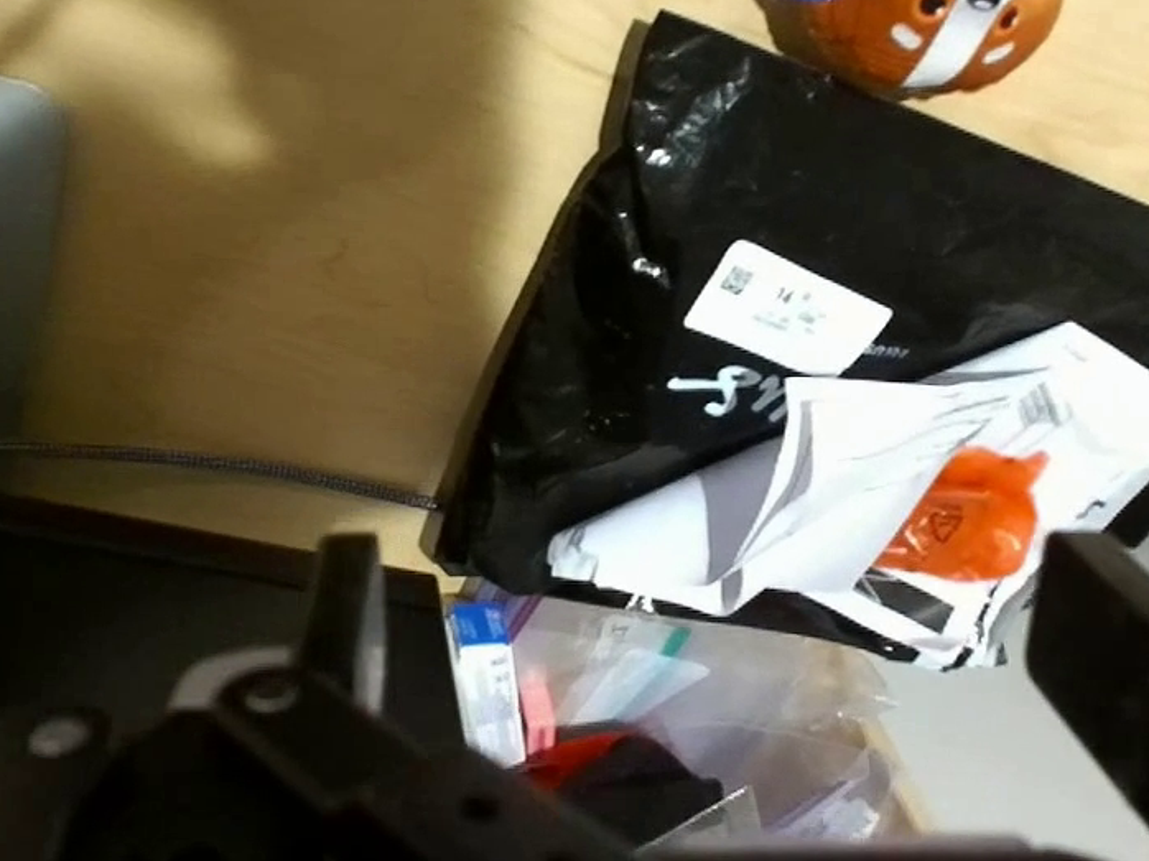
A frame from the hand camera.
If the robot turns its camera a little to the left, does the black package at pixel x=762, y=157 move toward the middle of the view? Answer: No
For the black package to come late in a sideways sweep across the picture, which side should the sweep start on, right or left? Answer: Left
